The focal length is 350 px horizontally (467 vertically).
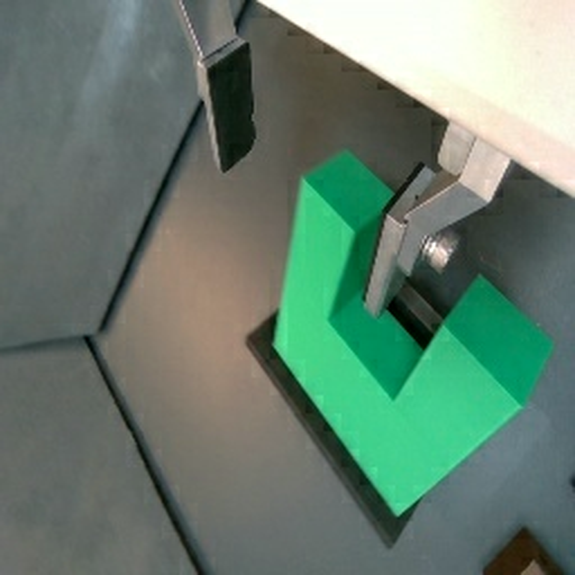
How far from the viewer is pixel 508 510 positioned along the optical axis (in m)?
0.19

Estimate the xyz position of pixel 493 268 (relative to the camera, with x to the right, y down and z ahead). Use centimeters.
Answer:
(11.8, -0.8, 19.4)

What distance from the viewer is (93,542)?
0.912 ft

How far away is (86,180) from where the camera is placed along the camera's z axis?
30.1 cm

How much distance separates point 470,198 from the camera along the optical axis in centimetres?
9.3

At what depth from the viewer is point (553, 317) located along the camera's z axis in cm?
18.0

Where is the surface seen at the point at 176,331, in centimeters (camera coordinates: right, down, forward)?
(-9.1, 2.9, 30.5)

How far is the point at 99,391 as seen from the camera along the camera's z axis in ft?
1.10

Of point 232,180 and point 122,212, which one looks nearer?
point 232,180

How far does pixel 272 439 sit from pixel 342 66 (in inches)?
8.03

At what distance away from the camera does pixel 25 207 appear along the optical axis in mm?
303

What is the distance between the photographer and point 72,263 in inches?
12.70

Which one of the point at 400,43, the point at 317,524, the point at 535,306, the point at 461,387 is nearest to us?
the point at 400,43

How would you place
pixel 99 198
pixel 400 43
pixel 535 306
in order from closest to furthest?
pixel 400 43
pixel 535 306
pixel 99 198

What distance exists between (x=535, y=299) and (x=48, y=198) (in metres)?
0.36

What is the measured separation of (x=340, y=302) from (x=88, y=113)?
0.814 ft

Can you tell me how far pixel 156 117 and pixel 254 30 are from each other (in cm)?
9.7

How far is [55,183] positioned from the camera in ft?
0.98

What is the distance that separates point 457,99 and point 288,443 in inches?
8.45

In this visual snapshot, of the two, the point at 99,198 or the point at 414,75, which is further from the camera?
the point at 99,198

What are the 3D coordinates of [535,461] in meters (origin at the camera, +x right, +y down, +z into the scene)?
(0.133, 0.068, 0.181)

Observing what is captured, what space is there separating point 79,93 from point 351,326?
262 millimetres

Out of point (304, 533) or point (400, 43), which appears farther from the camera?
point (304, 533)
